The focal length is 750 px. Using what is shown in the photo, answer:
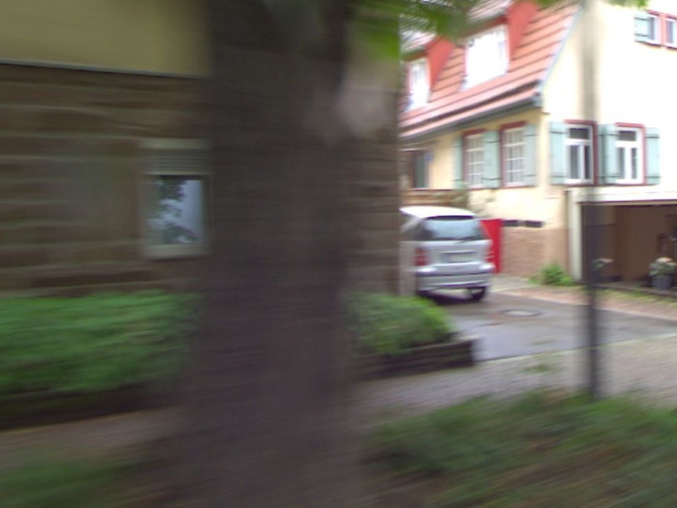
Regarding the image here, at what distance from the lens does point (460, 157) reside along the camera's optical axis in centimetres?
1836

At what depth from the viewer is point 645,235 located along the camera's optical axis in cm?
1614

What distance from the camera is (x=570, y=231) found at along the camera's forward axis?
15583 millimetres

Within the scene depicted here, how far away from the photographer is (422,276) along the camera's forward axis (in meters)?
12.0

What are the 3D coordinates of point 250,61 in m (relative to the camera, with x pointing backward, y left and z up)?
(-2.67, 0.29, 0.64)

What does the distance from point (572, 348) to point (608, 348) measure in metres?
0.51

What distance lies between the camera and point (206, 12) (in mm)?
2737

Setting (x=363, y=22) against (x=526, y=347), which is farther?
(x=526, y=347)

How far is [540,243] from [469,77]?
5383 millimetres

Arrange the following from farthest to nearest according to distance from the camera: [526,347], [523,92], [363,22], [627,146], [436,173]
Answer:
[436,173]
[627,146]
[523,92]
[526,347]
[363,22]

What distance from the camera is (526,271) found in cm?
1587

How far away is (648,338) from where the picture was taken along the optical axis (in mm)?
9027

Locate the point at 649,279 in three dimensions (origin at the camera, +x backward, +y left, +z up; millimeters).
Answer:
(-14132, -6212, -515)

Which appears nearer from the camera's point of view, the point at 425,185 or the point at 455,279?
the point at 455,279

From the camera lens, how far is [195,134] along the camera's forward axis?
8092 millimetres

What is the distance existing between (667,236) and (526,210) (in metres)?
3.52

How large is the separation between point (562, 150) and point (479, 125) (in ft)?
8.79

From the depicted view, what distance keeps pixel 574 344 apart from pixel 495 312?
101 inches

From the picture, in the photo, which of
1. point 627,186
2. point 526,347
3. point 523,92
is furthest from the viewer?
point 523,92

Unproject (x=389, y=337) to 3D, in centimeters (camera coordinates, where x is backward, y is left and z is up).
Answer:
(-717, -51, -77)

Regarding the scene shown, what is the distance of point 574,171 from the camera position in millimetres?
16225

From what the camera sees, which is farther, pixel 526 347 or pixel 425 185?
pixel 425 185

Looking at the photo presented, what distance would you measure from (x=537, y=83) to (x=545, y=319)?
6545 mm
